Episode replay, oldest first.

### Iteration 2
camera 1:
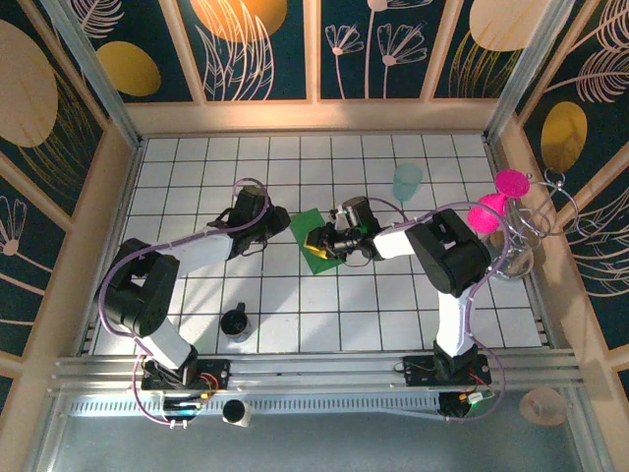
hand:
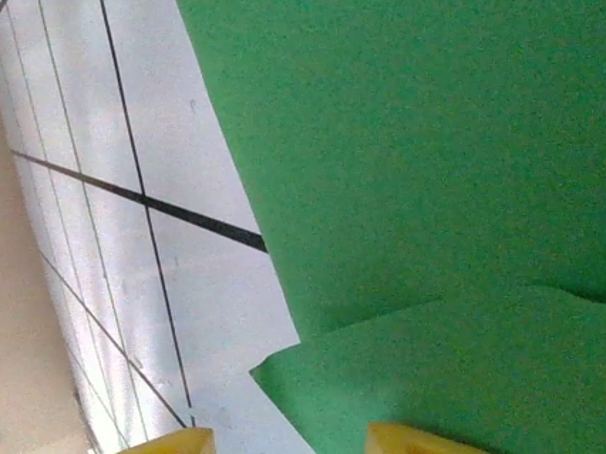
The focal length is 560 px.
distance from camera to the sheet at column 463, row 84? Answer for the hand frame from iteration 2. Approx. 6.9 cm
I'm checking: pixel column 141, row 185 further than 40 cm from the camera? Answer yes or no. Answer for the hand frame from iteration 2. No

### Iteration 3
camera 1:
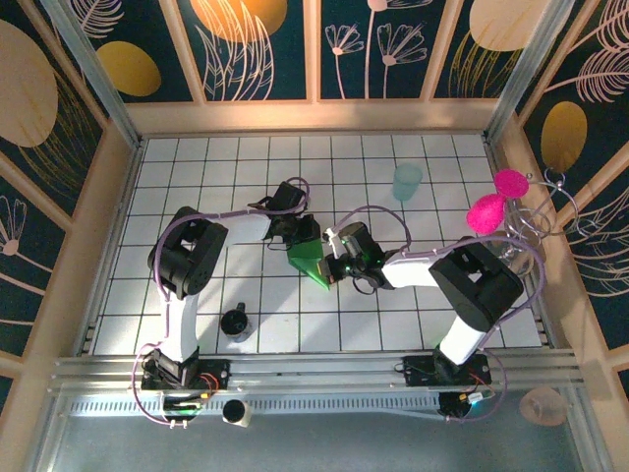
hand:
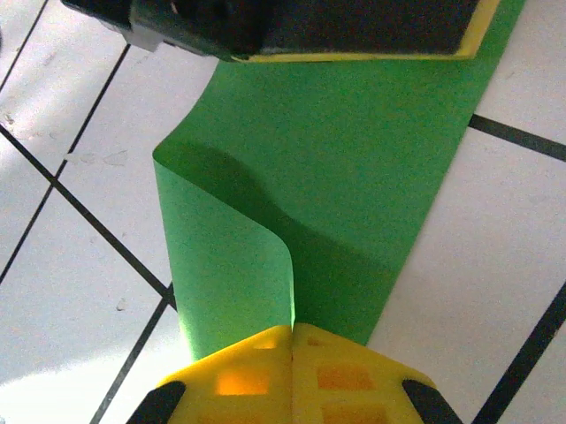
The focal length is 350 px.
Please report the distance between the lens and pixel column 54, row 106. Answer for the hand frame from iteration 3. Approx. 19.2 cm
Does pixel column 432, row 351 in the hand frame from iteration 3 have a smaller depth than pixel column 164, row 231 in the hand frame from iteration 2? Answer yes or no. Yes
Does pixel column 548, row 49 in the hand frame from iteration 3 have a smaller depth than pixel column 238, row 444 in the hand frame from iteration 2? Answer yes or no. Yes
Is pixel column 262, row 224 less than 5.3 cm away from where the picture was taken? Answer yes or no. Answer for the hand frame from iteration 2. No
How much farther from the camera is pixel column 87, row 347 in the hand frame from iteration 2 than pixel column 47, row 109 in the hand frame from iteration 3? 24.2 cm
